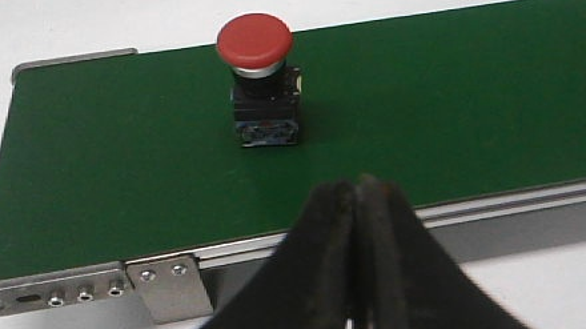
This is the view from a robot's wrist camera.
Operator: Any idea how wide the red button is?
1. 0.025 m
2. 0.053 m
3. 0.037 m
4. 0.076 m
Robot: 3. 0.037 m
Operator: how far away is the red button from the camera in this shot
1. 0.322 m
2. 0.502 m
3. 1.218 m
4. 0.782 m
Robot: 1. 0.322 m
